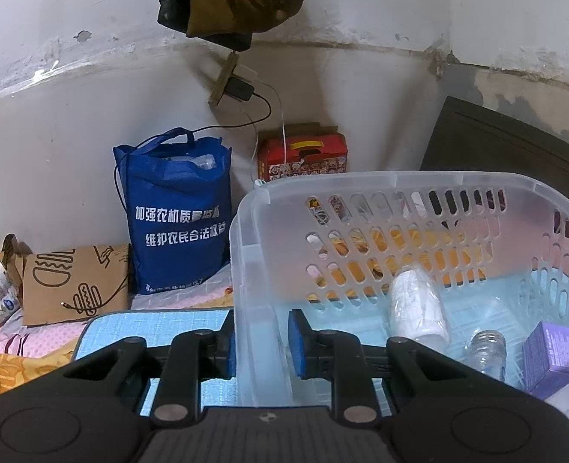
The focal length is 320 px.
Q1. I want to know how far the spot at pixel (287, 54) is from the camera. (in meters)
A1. 0.77 m

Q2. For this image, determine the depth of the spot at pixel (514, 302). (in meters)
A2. 0.25 m

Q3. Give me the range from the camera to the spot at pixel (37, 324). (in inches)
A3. 23 in

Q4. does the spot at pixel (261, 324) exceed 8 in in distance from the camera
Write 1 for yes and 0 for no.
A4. 0

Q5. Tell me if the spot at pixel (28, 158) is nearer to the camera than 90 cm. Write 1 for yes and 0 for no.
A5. 1

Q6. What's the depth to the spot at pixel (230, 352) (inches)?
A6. 4 in

